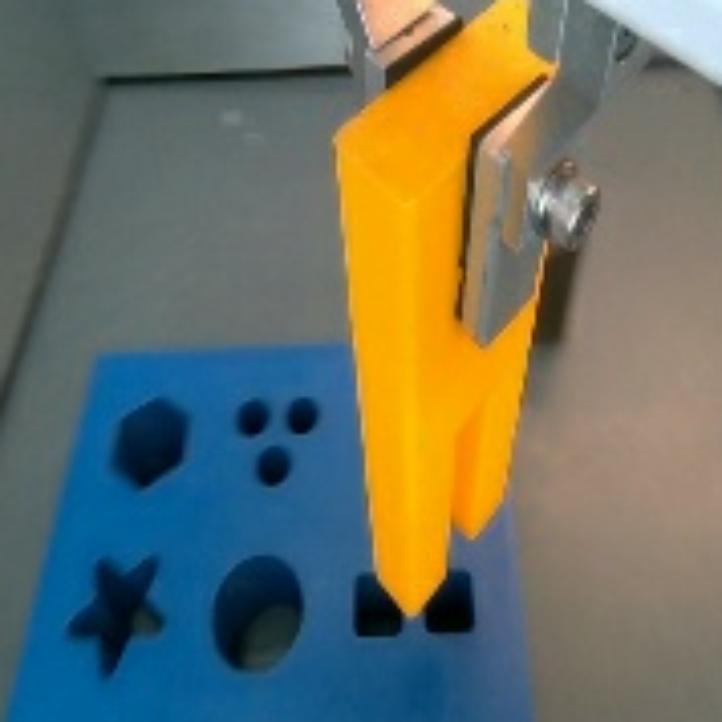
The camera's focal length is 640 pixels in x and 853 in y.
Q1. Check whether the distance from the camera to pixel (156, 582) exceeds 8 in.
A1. Yes

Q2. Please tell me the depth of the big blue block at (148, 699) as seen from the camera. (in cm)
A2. Around 28.2 cm.

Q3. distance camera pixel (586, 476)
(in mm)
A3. It's about 369 mm away.

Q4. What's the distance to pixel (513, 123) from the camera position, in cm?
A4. 10.6 cm.

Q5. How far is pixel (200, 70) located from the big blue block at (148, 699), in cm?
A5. 42.9 cm or so.

